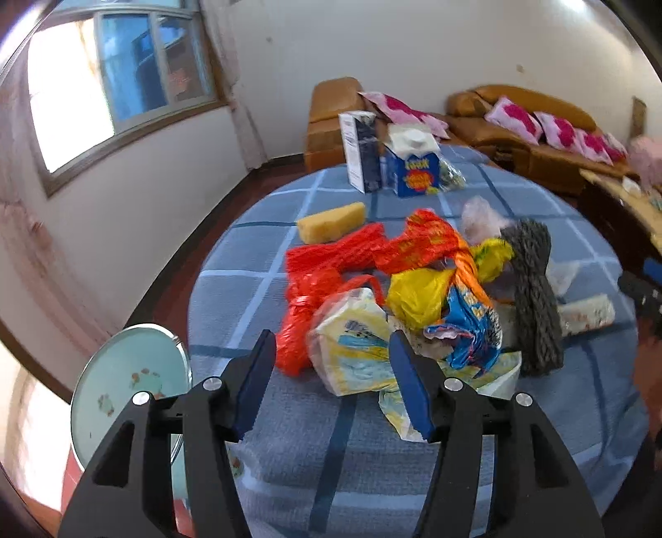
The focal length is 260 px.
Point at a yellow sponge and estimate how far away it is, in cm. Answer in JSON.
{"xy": [331, 222], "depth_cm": 29.4}
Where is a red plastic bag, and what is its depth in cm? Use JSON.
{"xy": [298, 327], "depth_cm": 17.5}
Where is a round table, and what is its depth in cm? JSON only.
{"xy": [257, 447], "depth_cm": 13.1}
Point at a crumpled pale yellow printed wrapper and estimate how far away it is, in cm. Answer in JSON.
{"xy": [356, 352], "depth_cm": 14.6}
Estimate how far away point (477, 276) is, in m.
0.151
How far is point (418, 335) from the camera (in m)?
0.164
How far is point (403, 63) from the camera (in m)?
1.738
